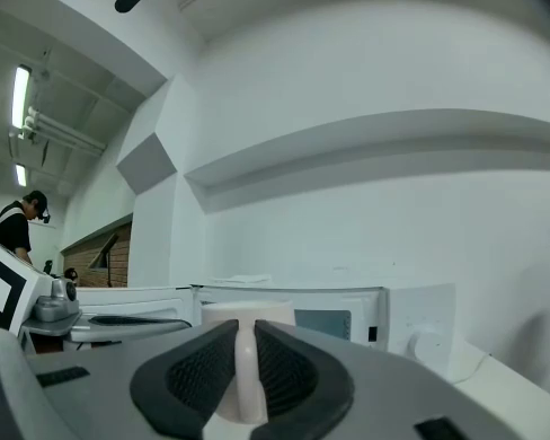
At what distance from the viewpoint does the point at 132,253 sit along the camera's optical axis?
2.288 ft

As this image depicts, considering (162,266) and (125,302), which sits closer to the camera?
(125,302)

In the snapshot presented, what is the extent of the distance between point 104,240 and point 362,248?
2251 mm

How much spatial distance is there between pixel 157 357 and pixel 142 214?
0.94 m

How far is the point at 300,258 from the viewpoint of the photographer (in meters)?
0.60

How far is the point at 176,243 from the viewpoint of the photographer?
616 millimetres

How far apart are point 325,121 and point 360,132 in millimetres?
141

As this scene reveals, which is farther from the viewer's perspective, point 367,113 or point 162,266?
point 162,266

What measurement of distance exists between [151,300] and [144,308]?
17 millimetres

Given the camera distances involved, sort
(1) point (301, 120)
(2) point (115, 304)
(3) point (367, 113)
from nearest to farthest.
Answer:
1. (2) point (115, 304)
2. (3) point (367, 113)
3. (1) point (301, 120)

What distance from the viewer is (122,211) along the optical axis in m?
0.98

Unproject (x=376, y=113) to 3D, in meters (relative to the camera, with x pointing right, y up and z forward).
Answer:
(0.326, 0.338, 0.469)

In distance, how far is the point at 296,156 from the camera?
0.69 metres

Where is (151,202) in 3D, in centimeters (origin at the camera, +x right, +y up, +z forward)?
(-60.9, 10.1, 72.0)

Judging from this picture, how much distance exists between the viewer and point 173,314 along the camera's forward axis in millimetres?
242

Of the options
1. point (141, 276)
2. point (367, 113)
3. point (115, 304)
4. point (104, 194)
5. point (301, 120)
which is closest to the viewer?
point (115, 304)

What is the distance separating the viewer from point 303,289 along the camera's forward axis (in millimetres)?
246

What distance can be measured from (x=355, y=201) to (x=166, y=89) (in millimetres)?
1096

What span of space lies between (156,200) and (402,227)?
102.5 centimetres

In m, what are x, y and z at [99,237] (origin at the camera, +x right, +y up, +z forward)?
(-2.009, -0.148, 1.359)

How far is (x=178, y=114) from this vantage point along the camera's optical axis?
732 millimetres

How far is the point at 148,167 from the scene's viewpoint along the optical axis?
2.286 feet

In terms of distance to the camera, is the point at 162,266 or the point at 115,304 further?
the point at 162,266
